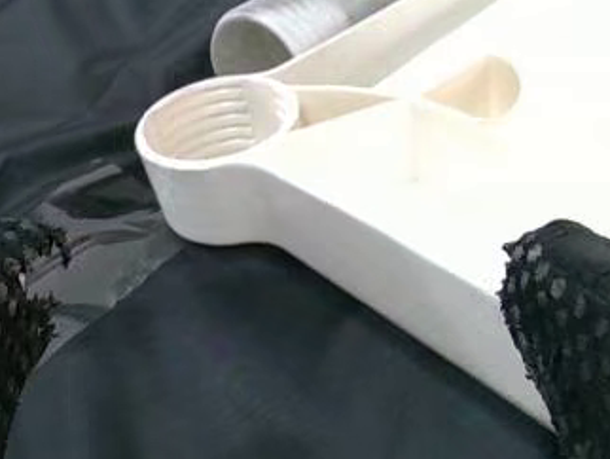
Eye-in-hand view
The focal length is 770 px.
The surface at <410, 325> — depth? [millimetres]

213 millimetres, roughly.

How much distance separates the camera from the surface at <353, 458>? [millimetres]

198 millimetres or so.

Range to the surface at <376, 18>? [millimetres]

Depth: 289 millimetres.

